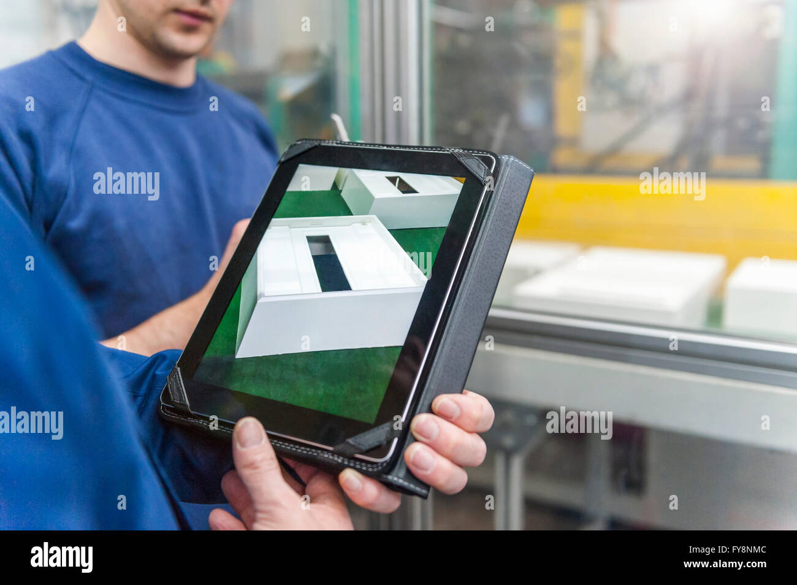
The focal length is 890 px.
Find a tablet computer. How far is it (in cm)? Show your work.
Location: (337, 297)
Endpoints: (228, 427), (442, 149)
Apparent size = sqrt((442 - 228)**2 + (427 - 149)**2) = 351 px
True size ~ 26.9 cm
Distance = focal length * true size / apparent size = 890 * 26.9 / 351 = 68.2 cm
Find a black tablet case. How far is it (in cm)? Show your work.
Location: (450, 337)
Endpoints: (303, 458), (533, 172)
Apparent size = sqrt((533 - 303)**2 + (458 - 172)**2) = 367 px
True size ~ 26.6 cm
Distance = focal length * true size / apparent size = 890 * 26.6 / 367 = 64.5 cm
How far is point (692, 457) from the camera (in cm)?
94.4
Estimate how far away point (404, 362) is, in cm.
63.9
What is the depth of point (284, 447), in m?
0.66
